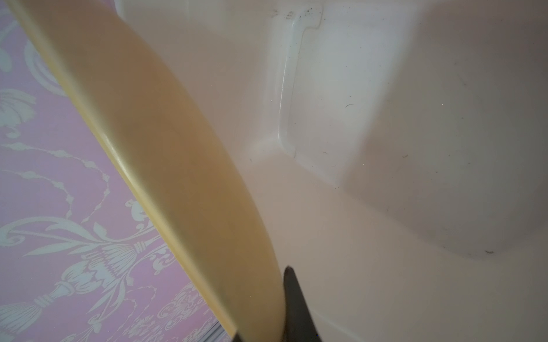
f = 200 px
Between the spot at x=281, y=69 and the spot at x=442, y=92, the more distant from the lens is the spot at x=281, y=69.
In the real scene, the spot at x=419, y=232 and the spot at x=463, y=232 are separated by 0.035 m, point to point.
Looking through the camera, the spot at x=68, y=204 is about 0.206 m away.
Of the two, the spot at x=267, y=294 and the spot at x=463, y=232, the one nearest the camera is the spot at x=267, y=294.
The estimated depth of the spot at x=323, y=12 from the camera is 0.184 m.
From the viewpoint of this photo, the spot at x=419, y=232 is 0.209 m away.
The 3D distance between the spot at x=323, y=12 and the spot at x=267, y=294 comes to 0.220 m.
